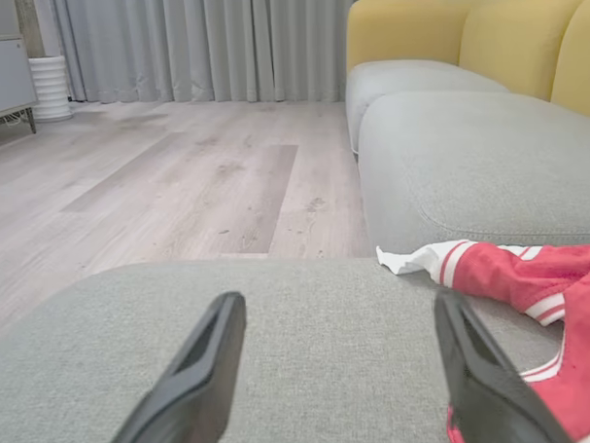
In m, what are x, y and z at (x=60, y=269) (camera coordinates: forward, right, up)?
(1.247, -0.590, -0.124)

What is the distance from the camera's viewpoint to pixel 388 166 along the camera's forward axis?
2.975 ft

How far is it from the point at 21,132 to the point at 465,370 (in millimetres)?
3134

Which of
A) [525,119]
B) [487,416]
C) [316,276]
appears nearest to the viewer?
[487,416]

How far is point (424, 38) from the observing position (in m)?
2.623

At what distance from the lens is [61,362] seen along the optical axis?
30.7 cm

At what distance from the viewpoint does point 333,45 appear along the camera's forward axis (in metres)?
3.502

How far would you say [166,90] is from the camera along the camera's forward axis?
368.6 cm

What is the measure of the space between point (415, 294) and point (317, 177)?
157.7 cm

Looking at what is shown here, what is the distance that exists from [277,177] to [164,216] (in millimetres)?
527

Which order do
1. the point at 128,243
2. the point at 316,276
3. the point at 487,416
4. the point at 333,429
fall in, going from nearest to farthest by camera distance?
the point at 487,416, the point at 333,429, the point at 316,276, the point at 128,243

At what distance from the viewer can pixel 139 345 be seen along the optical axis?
1.038ft

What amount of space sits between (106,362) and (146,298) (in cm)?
7.9

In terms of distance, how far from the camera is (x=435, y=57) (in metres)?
2.635

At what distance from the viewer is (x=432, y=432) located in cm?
22.0

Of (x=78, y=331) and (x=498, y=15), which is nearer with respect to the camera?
(x=78, y=331)

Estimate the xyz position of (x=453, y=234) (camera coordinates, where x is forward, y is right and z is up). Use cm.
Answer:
(58.0, 19.8, -1.6)

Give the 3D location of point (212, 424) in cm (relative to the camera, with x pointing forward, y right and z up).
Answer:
(7.7, -1.4, -3.4)

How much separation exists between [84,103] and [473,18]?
8.849 feet

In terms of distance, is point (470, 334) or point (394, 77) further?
point (394, 77)

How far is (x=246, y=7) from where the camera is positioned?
11.326 ft

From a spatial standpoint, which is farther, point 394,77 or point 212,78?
point 212,78

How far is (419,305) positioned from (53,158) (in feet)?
7.470
